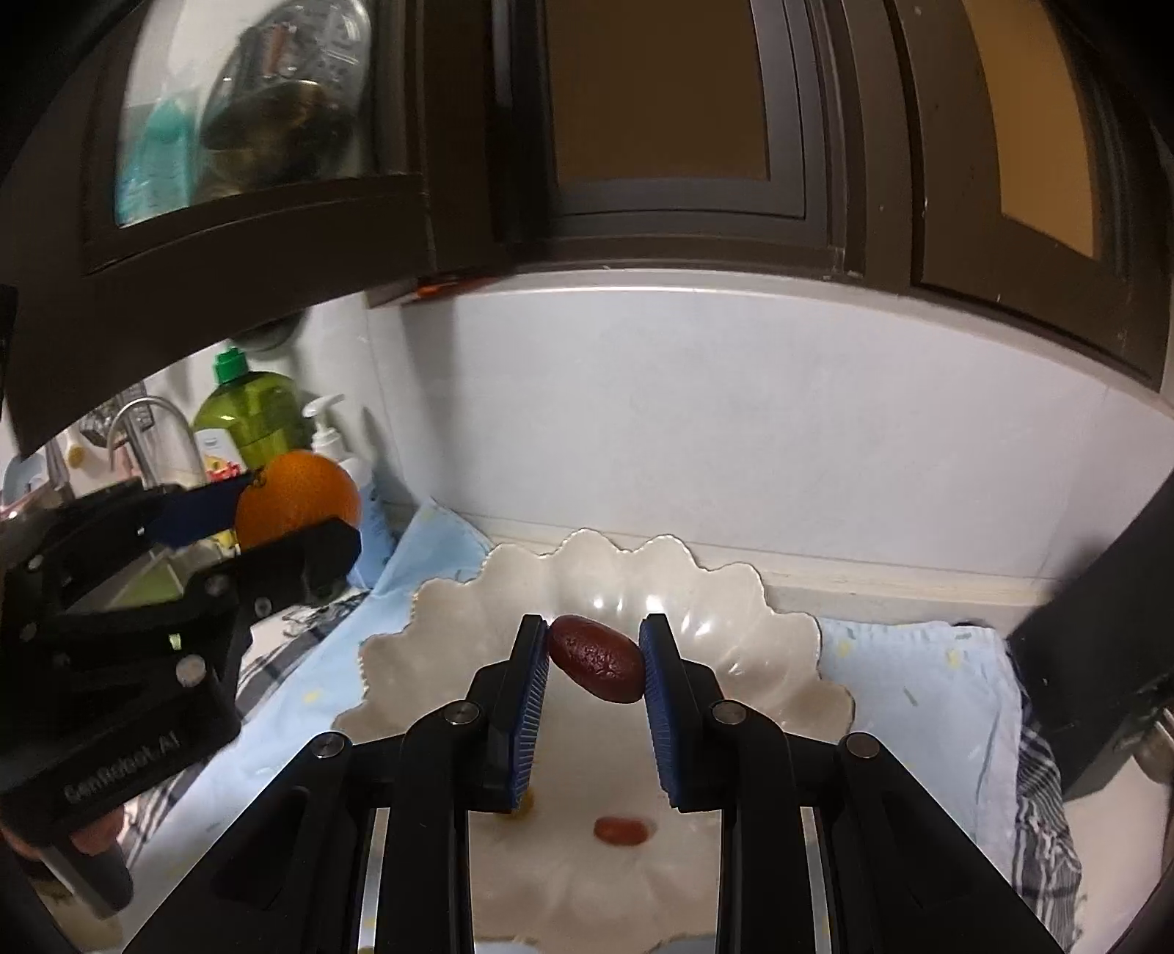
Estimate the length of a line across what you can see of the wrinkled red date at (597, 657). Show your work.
Real span: about 1.7 cm
Edge pixels: (583, 687), (612, 629)
Span in pixels = sqrt((612 - 583)^2 + (687 - 629)^2) = 65 px
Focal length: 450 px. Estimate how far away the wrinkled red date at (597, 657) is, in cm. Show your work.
Distance = focal length * real span / span in pixels = 450 * 1.7 / 65 = 11.8 cm
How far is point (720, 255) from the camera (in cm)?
31.4
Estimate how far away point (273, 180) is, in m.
0.203
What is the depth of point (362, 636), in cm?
33.6
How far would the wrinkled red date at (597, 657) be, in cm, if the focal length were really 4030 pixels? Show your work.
Distance = focal length * real span / span in pixels = 4030 * 1.7 / 65 = 105.4 cm
